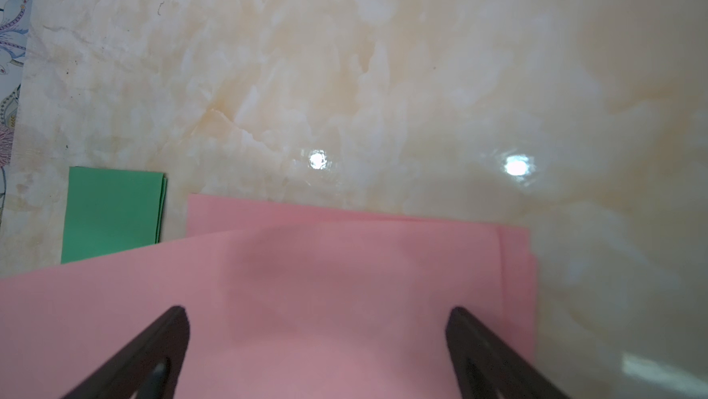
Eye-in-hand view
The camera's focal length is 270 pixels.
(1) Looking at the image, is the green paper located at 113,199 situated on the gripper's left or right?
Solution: Left, I think.
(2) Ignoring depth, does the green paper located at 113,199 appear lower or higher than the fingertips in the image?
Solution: In the image, the green paper located at 113,199 appears higher than the fingertips.
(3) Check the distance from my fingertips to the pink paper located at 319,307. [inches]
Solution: The pink paper located at 319,307 is 1.3 inches away.
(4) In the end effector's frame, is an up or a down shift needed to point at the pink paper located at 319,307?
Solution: To aim directly at the pink paper located at 319,307, the end effector must shift, in its own frame, down.
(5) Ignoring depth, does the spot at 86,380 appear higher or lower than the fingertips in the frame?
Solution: The spot at 86,380 is lower in the frame.
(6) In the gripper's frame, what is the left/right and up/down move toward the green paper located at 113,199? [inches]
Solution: Go 7.4 inches to the left and 1.7 inches down.
